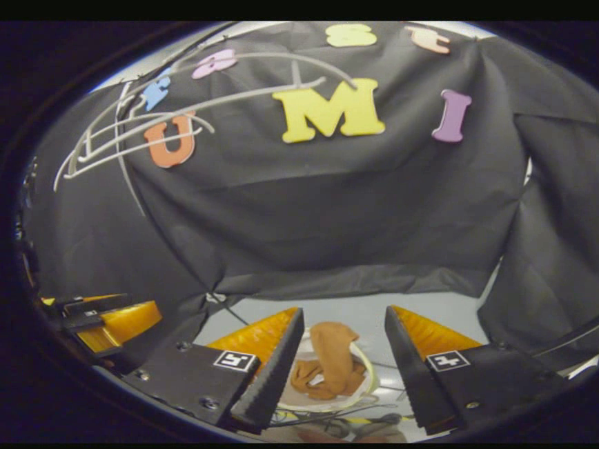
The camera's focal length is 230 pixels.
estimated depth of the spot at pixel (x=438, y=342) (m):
0.081
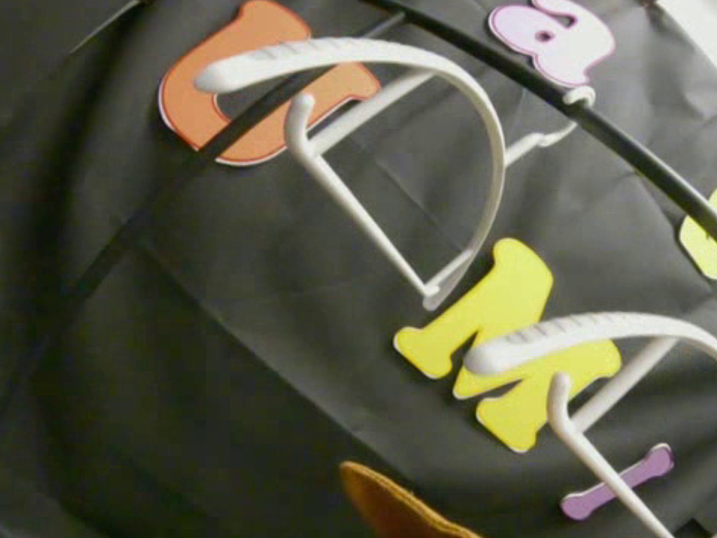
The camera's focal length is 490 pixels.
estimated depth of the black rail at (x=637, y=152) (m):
0.251
